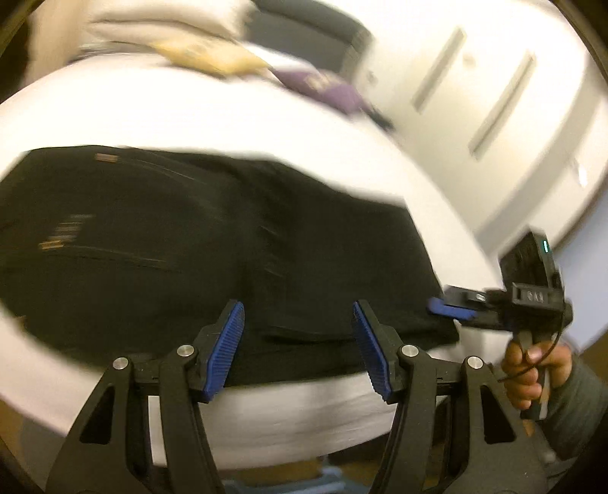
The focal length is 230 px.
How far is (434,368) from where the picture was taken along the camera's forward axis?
6.5cm

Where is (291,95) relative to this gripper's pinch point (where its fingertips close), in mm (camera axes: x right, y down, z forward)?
(-25, -578, 581)

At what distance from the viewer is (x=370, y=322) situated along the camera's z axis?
98 millimetres

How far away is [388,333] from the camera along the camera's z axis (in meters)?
0.090

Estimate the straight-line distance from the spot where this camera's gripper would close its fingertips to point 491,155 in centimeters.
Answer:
160.4

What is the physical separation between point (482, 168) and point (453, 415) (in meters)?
1.618

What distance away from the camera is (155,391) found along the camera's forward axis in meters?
0.061

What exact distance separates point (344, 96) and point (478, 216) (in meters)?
1.068

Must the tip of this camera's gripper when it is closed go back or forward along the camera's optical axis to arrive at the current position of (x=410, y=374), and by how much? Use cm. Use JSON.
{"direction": "back", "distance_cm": 6.5}

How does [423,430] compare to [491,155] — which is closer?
[423,430]

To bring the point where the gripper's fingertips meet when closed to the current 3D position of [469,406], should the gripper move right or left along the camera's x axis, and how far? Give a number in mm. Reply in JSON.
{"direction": "right", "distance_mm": 52}

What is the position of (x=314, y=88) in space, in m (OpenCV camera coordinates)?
(0.060, -0.630, 0.776)

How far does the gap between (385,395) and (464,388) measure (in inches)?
1.12

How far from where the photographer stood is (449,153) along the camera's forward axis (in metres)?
1.317

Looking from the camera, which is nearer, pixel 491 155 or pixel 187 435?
pixel 187 435

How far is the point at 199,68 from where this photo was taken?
623mm

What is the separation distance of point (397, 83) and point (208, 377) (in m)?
2.344

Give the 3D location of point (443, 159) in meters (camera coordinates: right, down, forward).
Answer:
(1.015, -0.639, 1.367)

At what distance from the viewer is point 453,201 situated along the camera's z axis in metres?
1.305

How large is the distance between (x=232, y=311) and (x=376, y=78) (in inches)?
91.37

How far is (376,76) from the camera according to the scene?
1.641 meters

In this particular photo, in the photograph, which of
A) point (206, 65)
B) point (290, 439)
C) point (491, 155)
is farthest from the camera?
point (491, 155)

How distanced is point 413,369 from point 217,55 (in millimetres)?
976

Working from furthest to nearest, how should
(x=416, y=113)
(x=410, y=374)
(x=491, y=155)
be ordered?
(x=416, y=113) > (x=491, y=155) > (x=410, y=374)

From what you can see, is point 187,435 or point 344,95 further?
point 344,95

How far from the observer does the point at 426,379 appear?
0.199ft

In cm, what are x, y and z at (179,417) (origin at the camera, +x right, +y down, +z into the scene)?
(-3.3, 4.6, 4.7)
